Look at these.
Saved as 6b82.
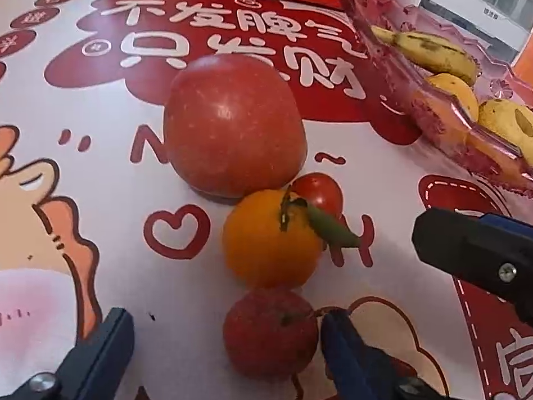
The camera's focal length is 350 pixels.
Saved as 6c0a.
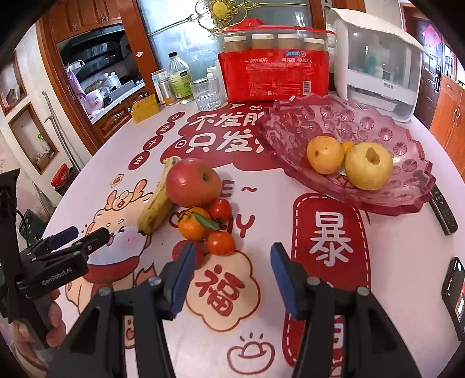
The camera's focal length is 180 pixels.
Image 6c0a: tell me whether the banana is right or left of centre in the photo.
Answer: Left
